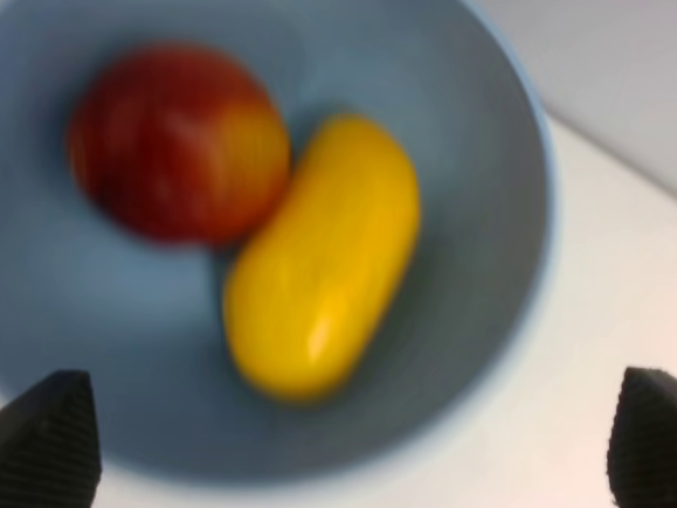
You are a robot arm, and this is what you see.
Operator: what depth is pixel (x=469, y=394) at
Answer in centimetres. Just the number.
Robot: 22.5
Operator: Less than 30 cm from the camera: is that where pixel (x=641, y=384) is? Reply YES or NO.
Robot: YES
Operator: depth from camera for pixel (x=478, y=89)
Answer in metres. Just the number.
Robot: 0.254
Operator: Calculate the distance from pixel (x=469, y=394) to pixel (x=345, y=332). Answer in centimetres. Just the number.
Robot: 5.3
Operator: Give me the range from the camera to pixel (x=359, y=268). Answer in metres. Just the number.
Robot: 0.259
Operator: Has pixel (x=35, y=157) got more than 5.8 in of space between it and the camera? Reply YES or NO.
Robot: YES
